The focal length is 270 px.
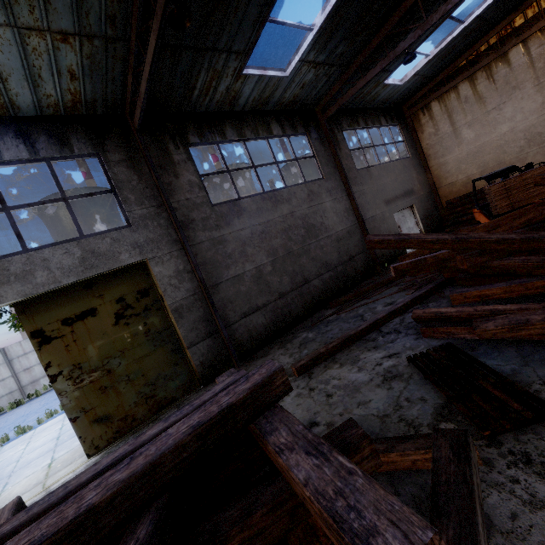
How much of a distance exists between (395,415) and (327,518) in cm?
327

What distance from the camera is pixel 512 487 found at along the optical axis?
2461 millimetres

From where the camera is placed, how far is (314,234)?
35.6ft

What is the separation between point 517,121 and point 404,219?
6.55m

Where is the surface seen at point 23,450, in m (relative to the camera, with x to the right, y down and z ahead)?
(-8.11, 5.78, 8.87)

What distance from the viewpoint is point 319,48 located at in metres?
8.68

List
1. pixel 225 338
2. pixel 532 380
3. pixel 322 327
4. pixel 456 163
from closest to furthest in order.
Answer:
pixel 532 380, pixel 225 338, pixel 322 327, pixel 456 163

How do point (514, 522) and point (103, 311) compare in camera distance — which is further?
point (103, 311)

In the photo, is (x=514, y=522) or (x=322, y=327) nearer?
(x=514, y=522)

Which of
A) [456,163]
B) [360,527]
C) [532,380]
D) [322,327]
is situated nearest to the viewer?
[360,527]

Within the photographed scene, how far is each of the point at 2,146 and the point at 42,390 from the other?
18754 millimetres

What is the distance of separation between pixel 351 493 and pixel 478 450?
2715 mm

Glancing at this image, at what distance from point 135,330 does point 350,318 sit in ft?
19.8

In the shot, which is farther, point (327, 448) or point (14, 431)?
point (14, 431)

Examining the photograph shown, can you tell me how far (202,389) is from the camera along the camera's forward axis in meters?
7.53

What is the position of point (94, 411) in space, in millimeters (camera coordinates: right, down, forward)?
(-4169, 3253, 6367)

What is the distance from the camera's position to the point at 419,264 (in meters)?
6.20

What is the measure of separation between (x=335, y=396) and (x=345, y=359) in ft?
4.14

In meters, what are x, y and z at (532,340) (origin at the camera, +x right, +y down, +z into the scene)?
(4.01, 1.04, 4.20)

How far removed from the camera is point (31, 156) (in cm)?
632

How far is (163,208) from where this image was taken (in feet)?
25.5

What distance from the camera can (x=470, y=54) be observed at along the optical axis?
1353cm

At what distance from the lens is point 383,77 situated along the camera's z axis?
1230cm
